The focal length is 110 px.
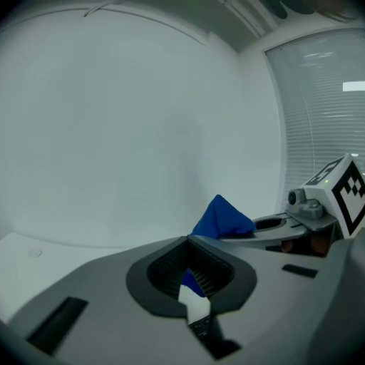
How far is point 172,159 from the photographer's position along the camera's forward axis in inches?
17.94

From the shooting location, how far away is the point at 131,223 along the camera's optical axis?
387 millimetres

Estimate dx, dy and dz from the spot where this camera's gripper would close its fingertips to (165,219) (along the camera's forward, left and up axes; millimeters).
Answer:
(347, 87, -111)

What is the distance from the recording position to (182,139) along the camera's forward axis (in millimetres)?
472

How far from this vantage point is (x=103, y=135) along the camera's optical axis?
31.8 centimetres

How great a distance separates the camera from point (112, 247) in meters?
0.348

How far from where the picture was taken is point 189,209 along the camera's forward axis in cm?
51.2

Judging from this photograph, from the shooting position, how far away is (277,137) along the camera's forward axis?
1.617 feet

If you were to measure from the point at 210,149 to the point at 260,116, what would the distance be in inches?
19.85

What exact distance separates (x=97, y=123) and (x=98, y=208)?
0.304 m

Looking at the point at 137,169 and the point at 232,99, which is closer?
the point at 137,169

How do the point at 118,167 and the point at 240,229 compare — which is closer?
the point at 240,229

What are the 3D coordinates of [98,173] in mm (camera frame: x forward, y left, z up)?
(325, 294, 34)

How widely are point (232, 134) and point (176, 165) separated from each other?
1.542ft

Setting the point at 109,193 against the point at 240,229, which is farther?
the point at 109,193

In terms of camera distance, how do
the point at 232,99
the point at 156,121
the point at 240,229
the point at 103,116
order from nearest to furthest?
the point at 240,229
the point at 103,116
the point at 156,121
the point at 232,99

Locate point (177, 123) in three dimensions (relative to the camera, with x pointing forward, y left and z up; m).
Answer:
(0.454, 0.023, 0.268)

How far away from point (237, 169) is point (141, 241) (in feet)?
2.313

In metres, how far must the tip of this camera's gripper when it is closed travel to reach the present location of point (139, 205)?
0.347

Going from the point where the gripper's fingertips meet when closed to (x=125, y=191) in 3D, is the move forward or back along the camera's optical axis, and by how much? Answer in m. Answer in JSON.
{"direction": "forward", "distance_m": 0.266}

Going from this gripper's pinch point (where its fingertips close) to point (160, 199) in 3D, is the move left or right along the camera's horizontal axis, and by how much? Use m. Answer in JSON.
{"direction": "left", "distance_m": 0.107}

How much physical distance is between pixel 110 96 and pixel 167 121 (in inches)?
9.94

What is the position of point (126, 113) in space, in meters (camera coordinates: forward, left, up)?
(0.347, 0.216, 0.263)

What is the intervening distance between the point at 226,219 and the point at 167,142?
1.333 ft

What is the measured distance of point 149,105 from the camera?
0.385 meters

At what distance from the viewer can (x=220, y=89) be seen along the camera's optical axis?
571 millimetres

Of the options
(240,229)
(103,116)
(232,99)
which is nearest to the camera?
(240,229)
